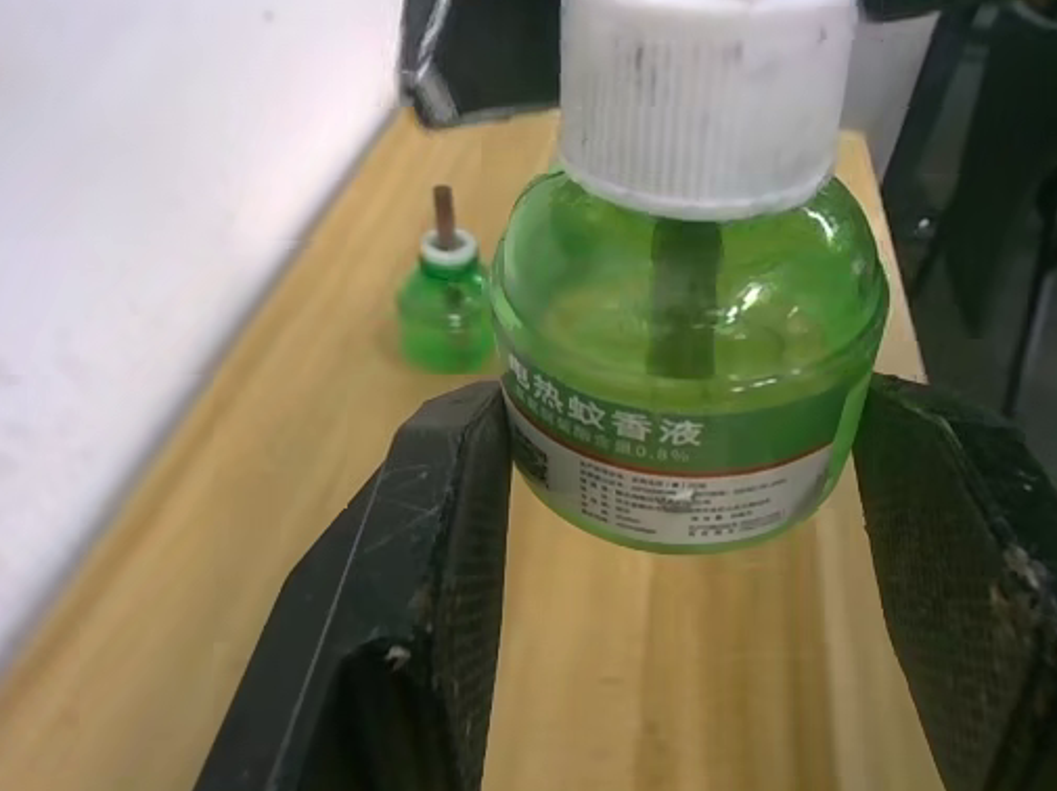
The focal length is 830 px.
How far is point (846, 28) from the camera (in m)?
0.062
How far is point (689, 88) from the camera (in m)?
0.060
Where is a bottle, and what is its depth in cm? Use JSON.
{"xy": [691, 298], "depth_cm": 7.1}
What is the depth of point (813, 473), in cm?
8.3
